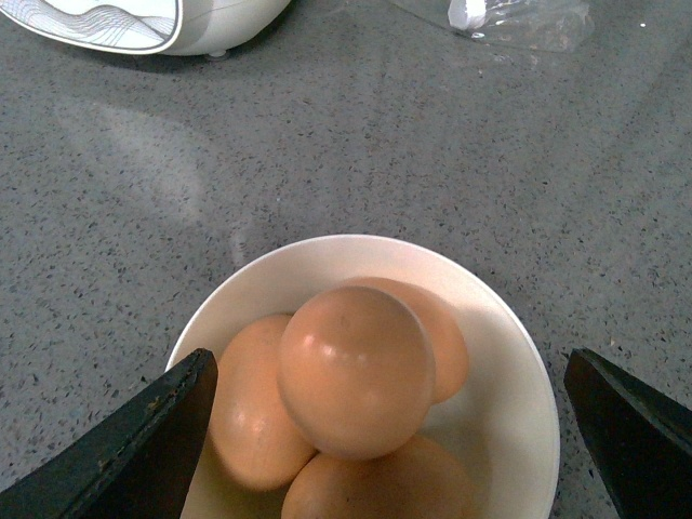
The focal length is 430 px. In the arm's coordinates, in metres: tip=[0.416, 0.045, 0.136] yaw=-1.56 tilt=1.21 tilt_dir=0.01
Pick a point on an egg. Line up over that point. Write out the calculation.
Egg: at (261, 449)
Spot straight below the gripper: (380, 361)
Error right in the picture ~ -0.032 m
Error up in the picture ~ -0.010 m
Picture right, in the arm's axes = (cos(yaw), sin(yaw)) = (cos(-1.56), sin(-1.56)) = (0.011, -1.000)
Picture up, in the arm's axes = (-sin(yaw), cos(yaw)) = (1.000, 0.011)
Move = error right * picture right + error up * picture up = -0.032 * (0.011, -1.000) + (-0.010) * (1.000, 0.011) = (-0.010, 0.032) m
Target = tip + move = (0.416, 0.045) + (-0.010, 0.032) = (0.406, 0.077) m
Length of the move = sqrt((-0.010)**2 + 0.032**2) = 0.034 m
Lined up before the move (within 0.02 m)? 0.034 >= 0.02, so no
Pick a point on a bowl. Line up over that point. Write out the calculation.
Bowl: at (498, 426)
Spot straight below the gripper: (380, 361)
Error right in the picture ~ 0.043 m
Error up in the picture ~ 0.003 m
Picture right, in the arm's axes = (cos(yaw), sin(yaw)) = (cos(-1.56), sin(-1.56)) = (0.011, -1.000)
Picture up, in the arm's axes = (-sin(yaw), cos(yaw)) = (1.000, 0.011)
Move = error right * picture right + error up * picture up = 0.043 * (0.011, -1.000) + 0.003 * (1.000, 0.011) = (0.003, -0.043) m
Target = tip + move = (0.416, 0.045) + (0.003, -0.043) = (0.419, 0.002) m
Length of the move = sqrt(0.003**2 + (-0.043)**2) = 0.043 m
Lined up before the move (within 0.02 m)? 0.043 >= 0.02, so no
